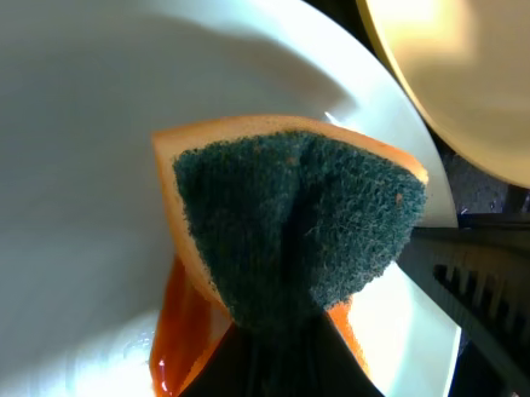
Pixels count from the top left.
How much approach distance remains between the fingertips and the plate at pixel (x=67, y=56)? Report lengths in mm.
22 mm
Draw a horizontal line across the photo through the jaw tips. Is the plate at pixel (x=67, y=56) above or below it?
above
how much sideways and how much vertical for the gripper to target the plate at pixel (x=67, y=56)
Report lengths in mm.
48 mm to the left; 58 mm up
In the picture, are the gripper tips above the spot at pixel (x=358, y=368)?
yes
